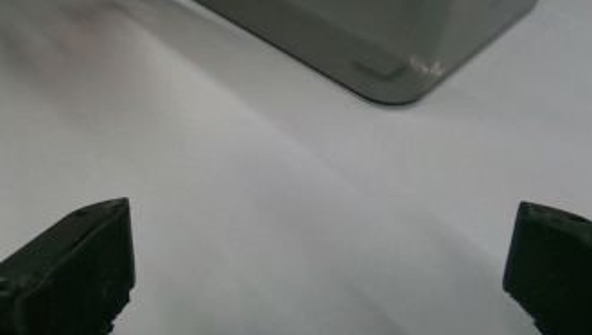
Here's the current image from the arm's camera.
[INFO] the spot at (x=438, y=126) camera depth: 181 millimeters
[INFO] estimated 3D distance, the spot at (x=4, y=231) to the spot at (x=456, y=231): 167 millimeters
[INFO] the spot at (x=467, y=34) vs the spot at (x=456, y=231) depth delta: 85 millimeters
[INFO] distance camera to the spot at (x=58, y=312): 59 millimeters
